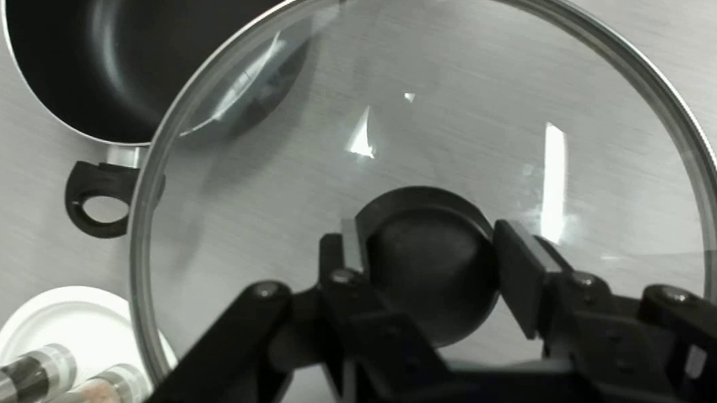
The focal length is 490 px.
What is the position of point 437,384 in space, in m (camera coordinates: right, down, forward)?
(0.013, 0.031, 0.084)

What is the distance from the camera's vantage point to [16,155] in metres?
0.501

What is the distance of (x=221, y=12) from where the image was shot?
45.4 centimetres

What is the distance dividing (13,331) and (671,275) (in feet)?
1.901

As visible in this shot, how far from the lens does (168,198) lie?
21.3 centimetres

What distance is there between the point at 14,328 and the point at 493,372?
0.544 meters

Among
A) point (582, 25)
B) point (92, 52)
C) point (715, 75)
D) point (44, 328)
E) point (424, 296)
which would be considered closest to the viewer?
point (424, 296)

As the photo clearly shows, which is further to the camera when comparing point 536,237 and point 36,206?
point 36,206

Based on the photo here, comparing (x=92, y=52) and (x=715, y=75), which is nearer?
(x=715, y=75)

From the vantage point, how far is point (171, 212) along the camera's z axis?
0.214m

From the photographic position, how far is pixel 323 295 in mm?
121

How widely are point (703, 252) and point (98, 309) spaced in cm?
48.4

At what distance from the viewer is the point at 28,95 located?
1.624 feet

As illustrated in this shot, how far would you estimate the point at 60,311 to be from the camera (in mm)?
482

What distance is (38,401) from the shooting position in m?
0.437

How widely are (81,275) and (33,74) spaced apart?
0.205 metres

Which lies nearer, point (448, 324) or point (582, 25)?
point (448, 324)

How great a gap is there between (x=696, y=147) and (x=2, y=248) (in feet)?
1.965

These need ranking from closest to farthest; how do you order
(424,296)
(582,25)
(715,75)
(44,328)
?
(424,296)
(582,25)
(715,75)
(44,328)

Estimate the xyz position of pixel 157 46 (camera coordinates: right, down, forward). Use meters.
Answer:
(-0.194, -0.150, 0.468)

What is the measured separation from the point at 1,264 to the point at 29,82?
0.238m

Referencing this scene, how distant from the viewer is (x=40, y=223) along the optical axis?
0.497 meters

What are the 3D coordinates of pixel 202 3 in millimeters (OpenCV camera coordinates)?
(-147, -187, 458)
